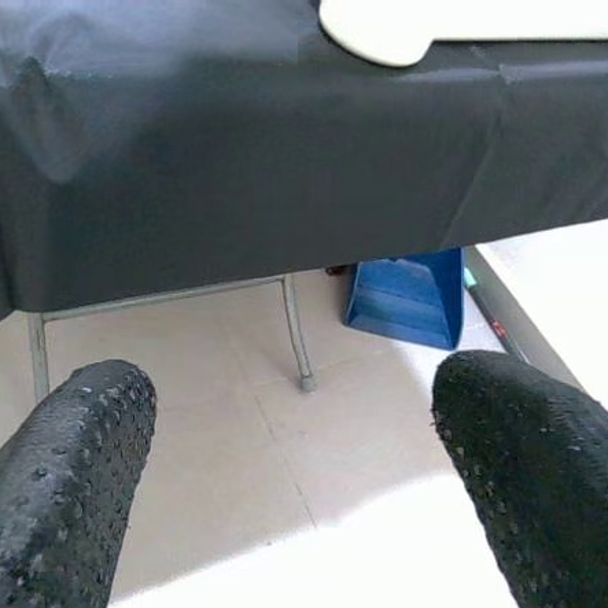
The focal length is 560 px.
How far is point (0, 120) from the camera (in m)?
0.215
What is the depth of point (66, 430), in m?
0.071
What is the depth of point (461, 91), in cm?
29.4
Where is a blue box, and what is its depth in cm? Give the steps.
Position in the image: (408, 295)
Edges: (346, 299), (463, 299)
Size in the image = 463 - 346 = 117 px
Actual size: about 23.3 cm
Depth = focal length * actual size / size in the image = 560 * 23.3 / 117 = 111.5 cm
